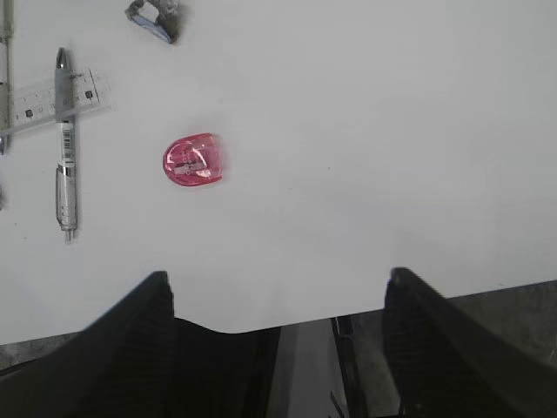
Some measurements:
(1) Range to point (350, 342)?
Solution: 105.4 cm.
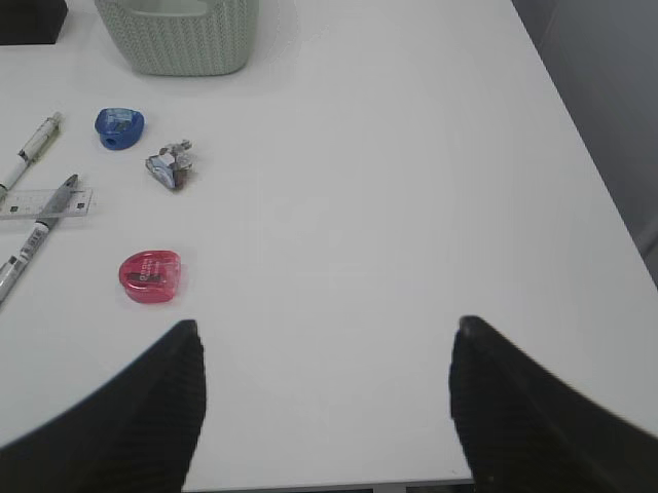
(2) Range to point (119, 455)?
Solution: 7.4 cm.
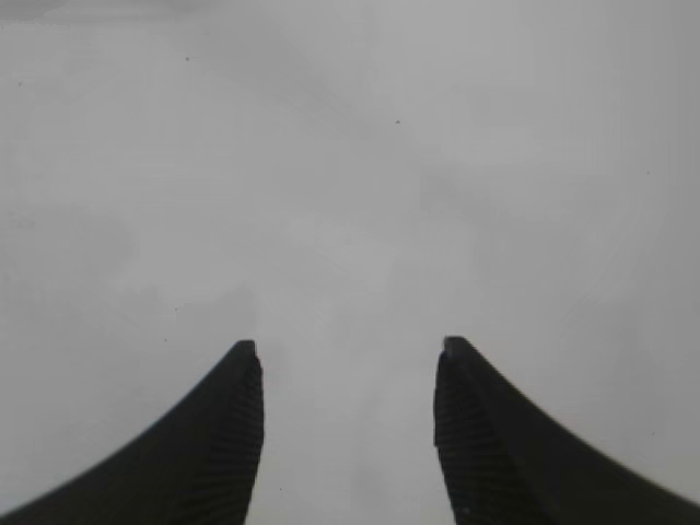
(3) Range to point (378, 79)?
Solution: 25.5 cm.
